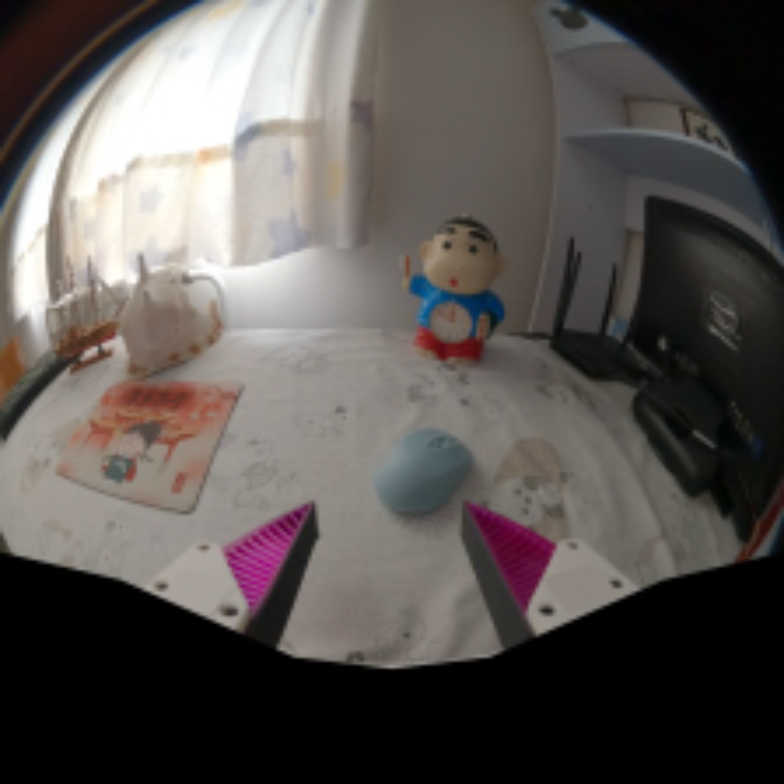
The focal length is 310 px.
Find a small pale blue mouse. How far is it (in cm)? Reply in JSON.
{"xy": [421, 470], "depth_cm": 23.1}
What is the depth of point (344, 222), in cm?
56.2
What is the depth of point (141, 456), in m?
0.241
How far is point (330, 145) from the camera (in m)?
0.496
